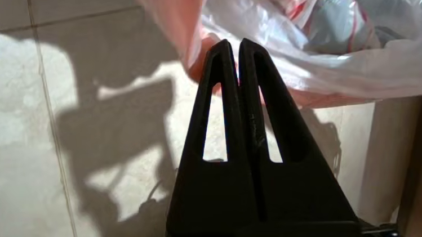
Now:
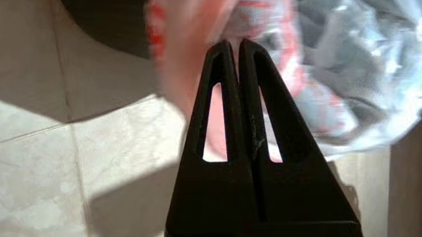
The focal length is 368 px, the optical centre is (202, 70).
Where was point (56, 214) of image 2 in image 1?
[18, 129]
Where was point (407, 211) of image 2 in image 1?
[384, 152]
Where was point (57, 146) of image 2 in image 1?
[17, 53]
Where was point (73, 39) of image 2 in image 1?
out of view
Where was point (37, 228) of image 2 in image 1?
out of view
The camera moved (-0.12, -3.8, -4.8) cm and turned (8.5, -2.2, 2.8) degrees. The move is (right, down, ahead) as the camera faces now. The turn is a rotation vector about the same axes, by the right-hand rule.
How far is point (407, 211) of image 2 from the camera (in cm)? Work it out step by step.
Match in image 1: (384, 152)
Lens distortion: small
Corrected for the turn = (384, 152) rotated by (-8.5, 2.2, -2.8) degrees = (416, 204)
Shift in x = 416 − 407 = 9 px, too small to triangulate
Depth by eye ≈ 103.7 cm
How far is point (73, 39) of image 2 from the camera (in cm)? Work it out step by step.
Match in image 1: out of view, so can't triangulate
Depth by eye ≈ 37.8 cm
